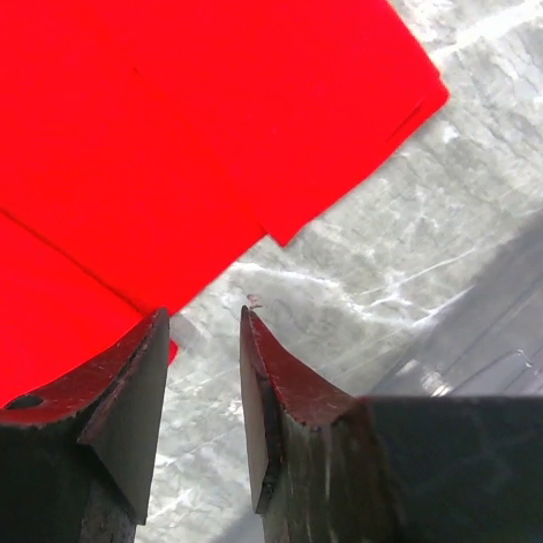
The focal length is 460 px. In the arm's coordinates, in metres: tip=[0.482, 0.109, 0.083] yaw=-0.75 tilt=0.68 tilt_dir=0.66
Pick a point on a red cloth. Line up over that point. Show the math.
Red cloth: pixel (106, 142)
Going straight down, the gripper lands at: (190, 274)
Gap right in the image ≈ -0.035 m
Gap up in the image ≈ 0.060 m
Image right, in the arm's axes = (cos(yaw), sin(yaw)) = (cos(-0.75), sin(-0.75)) = (0.732, -0.682)
Image up, in the arm's axes = (-sin(yaw), cos(yaw)) = (0.682, 0.732)
Move = gap right * image right + gap up * image up = -0.035 * (0.732, -0.682) + 0.060 * (0.682, 0.732) = (0.015, 0.068) m
New position = tip + move = (0.482, 0.109) + (0.015, 0.068) = (0.497, 0.177) m
Length of the move = sqrt(0.015^2 + 0.068^2) = 0.070 m
Already lined up (within 0.02 m)? 0.070 >= 0.02, so no
